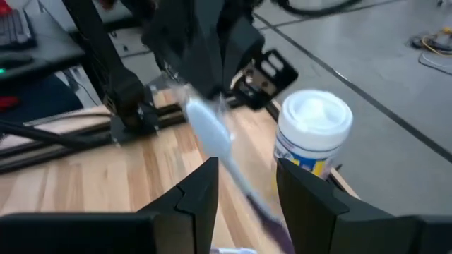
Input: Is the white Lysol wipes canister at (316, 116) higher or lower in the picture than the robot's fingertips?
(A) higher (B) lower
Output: (A) higher
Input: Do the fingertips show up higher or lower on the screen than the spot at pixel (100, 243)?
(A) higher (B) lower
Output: (A) higher
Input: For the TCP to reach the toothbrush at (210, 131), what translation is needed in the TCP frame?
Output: Left: 1.9 cm, up: 1.0 cm, forward: 2.0 cm.
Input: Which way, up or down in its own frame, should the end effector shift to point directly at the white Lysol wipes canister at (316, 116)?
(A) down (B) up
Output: (A) down
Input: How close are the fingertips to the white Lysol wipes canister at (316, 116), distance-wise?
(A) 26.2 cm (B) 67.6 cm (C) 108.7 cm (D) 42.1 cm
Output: (A) 26.2 cm
